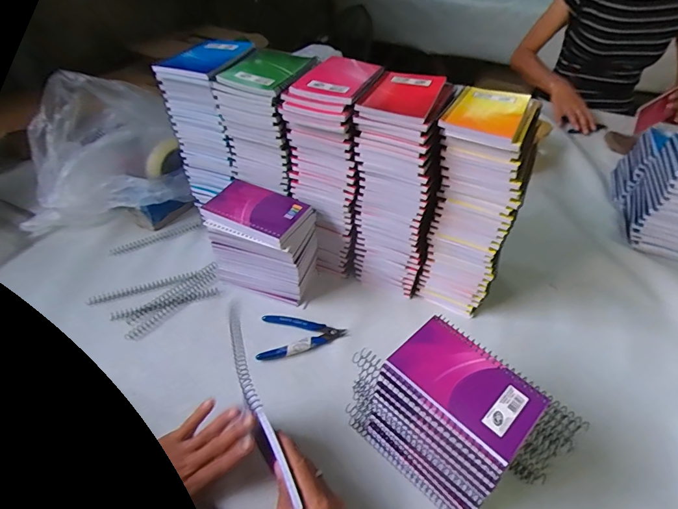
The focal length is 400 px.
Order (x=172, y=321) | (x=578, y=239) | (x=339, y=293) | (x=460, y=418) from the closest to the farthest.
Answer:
(x=460, y=418), (x=172, y=321), (x=339, y=293), (x=578, y=239)

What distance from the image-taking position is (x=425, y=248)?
0.552 meters

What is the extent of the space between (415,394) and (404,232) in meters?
0.229

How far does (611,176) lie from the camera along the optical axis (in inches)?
34.48

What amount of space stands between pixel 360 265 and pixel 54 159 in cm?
56.0

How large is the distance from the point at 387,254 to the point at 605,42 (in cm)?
111.8

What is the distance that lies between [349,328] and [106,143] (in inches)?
19.82

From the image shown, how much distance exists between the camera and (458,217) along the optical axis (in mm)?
507

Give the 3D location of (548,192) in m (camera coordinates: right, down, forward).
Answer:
(0.445, -0.132, 0.839)

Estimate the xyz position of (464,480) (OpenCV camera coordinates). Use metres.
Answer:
(0.112, 0.203, 0.354)

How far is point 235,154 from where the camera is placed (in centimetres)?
55.7

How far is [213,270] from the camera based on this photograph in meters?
0.629

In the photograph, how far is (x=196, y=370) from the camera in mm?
520

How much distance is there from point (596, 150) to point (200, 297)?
0.969 meters

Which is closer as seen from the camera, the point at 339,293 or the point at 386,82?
the point at 386,82

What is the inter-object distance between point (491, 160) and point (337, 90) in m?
0.199

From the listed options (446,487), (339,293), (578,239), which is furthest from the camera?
(578,239)

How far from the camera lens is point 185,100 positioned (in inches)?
20.68

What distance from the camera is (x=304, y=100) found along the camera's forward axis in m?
0.468

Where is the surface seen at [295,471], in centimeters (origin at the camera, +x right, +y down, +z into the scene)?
(-3.9, 19.6, 35.6)

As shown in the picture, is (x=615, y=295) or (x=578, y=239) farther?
(x=578, y=239)

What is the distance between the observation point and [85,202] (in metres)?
0.634

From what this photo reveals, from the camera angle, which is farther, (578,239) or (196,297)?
(578,239)
